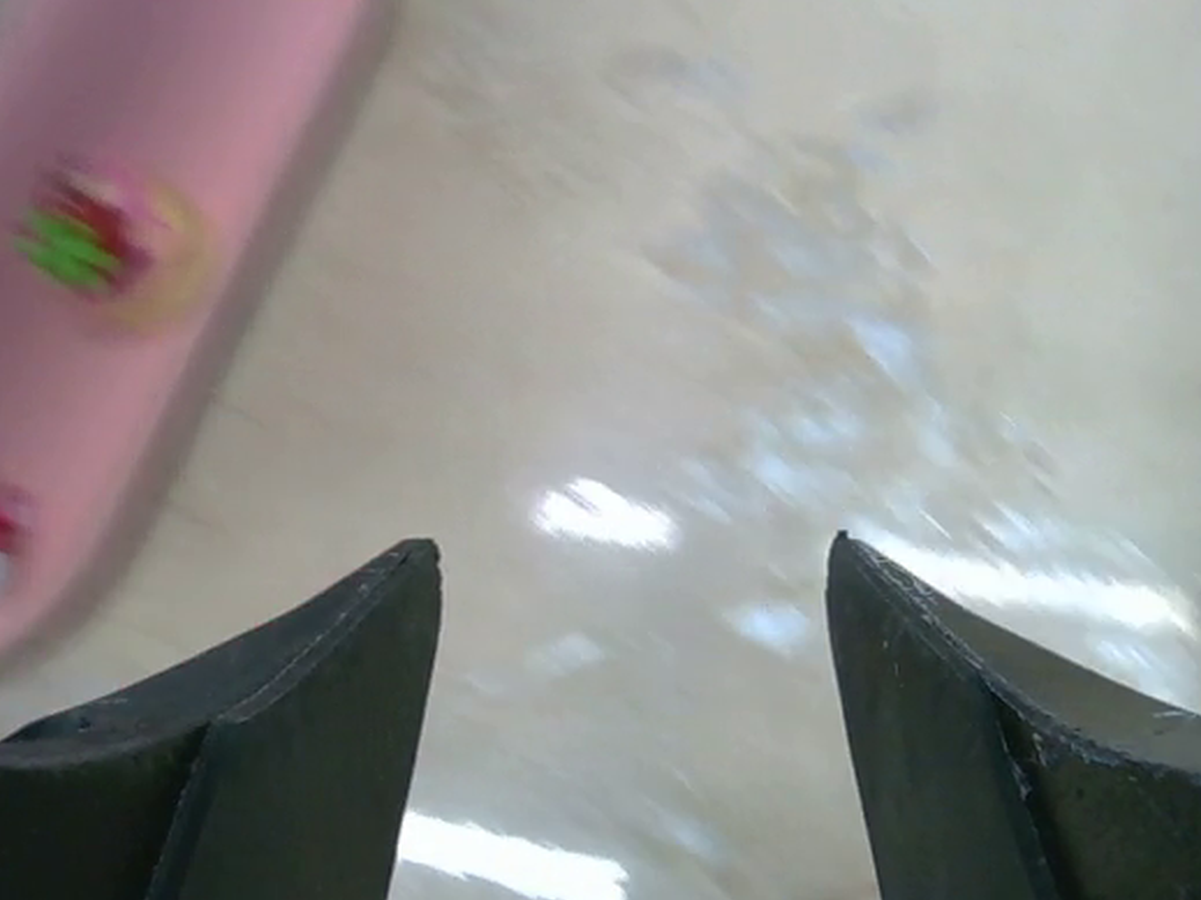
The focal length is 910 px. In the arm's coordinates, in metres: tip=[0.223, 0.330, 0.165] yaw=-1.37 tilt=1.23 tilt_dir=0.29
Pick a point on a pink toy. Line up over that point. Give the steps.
Pink toy: pixel (68, 246)
Spot straight below the gripper: (756, 663)
Gap right in the picture ≈ -0.209 m
Gap up in the picture ≈ 0.131 m
Picture right, in the arm's axes = (cos(yaw), sin(yaw)) = (cos(-1.37), sin(-1.37)) = (0.199, -0.980)
Picture up, in the arm's axes = (-sin(yaw), cos(yaw)) = (0.980, 0.199)
Move = gap right · picture right + gap up · picture up = -0.209 · (0.199, -0.980) + 0.131 · (0.980, 0.199) = (0.087, 0.231) m
Target = tip + move = (0.223, 0.330) + (0.087, 0.231) = (0.310, 0.561) m
Length of the move = √(0.087² + 0.231²) = 0.247 m
Lined up already (within 0.02 m)? 0.247 ≥ 0.02, so no
